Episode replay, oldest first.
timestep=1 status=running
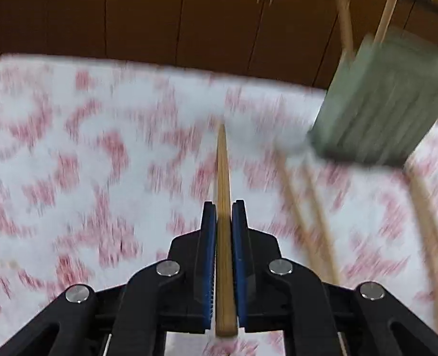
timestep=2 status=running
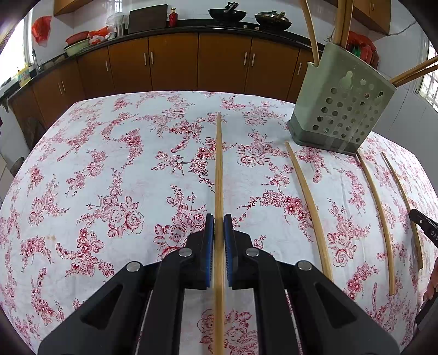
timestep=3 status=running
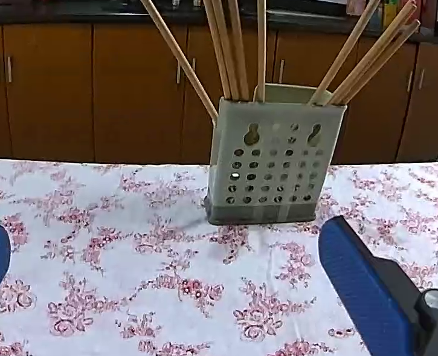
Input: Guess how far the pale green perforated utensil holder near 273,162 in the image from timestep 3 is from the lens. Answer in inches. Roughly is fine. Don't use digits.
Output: Fifteen inches.
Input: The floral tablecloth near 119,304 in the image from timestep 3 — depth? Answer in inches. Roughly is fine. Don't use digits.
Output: Eleven inches.
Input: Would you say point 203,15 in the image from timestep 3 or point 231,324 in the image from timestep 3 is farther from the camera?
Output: Point 203,15 in the image from timestep 3.
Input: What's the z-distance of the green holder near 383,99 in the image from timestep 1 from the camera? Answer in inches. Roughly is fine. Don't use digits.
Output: Nine inches.
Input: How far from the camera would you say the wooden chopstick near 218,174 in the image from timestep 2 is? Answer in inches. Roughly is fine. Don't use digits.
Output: Six inches.
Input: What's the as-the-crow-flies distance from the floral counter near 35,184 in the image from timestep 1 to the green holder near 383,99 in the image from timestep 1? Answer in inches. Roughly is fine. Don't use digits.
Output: Thirteen inches.
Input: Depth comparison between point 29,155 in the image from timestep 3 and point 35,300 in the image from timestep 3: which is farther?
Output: Point 29,155 in the image from timestep 3.
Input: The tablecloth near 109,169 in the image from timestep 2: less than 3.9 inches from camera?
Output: No.
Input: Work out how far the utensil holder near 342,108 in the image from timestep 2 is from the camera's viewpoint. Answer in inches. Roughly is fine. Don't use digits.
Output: Six inches.
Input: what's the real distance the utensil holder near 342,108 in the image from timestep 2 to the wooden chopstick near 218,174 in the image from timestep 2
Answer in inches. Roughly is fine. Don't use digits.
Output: Seven inches.
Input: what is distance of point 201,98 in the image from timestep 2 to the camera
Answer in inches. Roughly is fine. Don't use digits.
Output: Ten inches.
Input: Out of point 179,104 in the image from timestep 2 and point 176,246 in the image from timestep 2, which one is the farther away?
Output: Point 179,104 in the image from timestep 2.
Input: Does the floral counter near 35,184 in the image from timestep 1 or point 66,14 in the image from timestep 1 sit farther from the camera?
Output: Point 66,14 in the image from timestep 1.
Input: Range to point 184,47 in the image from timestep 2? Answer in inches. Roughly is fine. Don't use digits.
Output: Thirty-six inches.
